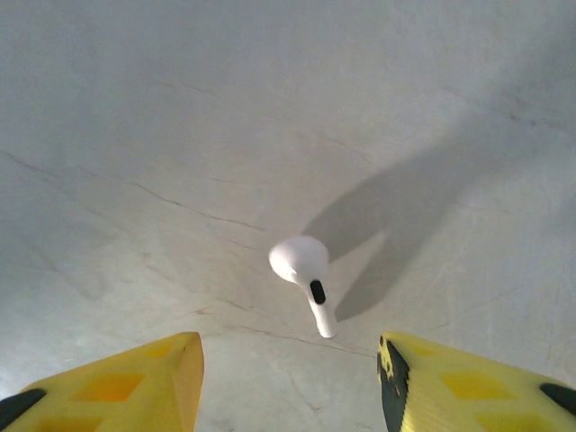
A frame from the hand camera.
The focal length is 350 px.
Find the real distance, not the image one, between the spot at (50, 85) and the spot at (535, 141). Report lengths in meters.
0.143 meters
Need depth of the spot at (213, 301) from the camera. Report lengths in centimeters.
11.3 centimeters
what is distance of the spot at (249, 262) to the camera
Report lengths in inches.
4.3 inches
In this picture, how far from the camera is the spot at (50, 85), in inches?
4.2 inches
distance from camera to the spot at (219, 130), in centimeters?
10.5 centimeters
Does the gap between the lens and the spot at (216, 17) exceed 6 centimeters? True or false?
True
